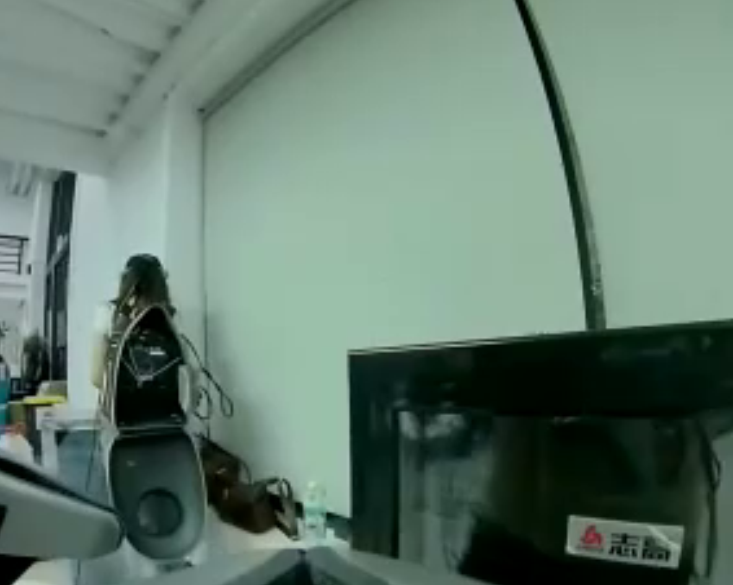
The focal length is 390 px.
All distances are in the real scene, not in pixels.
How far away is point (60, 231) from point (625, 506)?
23.621ft

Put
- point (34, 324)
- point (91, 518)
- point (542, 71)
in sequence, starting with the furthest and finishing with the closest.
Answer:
point (34, 324) > point (542, 71) > point (91, 518)

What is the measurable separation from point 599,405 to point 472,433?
0.071 meters

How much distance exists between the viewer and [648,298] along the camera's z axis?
33.43 inches

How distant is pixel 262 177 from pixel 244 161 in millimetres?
209

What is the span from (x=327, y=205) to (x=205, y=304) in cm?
93.8

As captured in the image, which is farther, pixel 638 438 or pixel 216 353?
pixel 216 353

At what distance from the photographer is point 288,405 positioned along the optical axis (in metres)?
1.476

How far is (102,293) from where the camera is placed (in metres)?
2.516

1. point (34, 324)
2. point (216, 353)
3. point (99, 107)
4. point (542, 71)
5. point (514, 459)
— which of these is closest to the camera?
point (514, 459)

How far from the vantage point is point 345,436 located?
1.287 m

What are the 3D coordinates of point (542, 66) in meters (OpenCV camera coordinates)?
(0.512, -0.656, 1.050)

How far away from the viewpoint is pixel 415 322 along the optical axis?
46.82 inches

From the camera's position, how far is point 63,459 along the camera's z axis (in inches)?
49.65

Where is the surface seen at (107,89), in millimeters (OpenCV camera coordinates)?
(-1726, -1487, 2268)

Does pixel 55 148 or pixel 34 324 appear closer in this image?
pixel 55 148

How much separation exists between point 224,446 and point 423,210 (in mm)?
1418

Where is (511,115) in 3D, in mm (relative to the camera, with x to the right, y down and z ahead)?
(417, -509, 1087)

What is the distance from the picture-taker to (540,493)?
0.602ft

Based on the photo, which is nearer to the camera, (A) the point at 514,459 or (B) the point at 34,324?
(A) the point at 514,459

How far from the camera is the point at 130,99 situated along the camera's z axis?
2363mm

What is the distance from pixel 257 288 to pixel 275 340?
0.269m

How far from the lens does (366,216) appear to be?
1365mm
